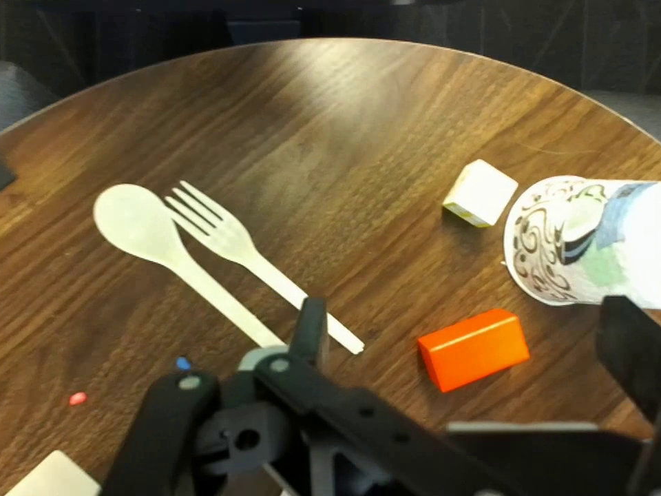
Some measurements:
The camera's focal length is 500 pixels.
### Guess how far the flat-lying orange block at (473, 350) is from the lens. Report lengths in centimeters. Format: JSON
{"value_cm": 30.8}

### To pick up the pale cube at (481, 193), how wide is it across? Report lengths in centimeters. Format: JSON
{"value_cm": 3.4}

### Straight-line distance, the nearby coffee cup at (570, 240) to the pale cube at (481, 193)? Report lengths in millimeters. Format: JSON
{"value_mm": 57}

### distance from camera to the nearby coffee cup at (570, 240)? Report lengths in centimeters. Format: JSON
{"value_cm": 27.5}

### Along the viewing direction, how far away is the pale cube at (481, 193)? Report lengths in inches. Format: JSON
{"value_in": 11.8}

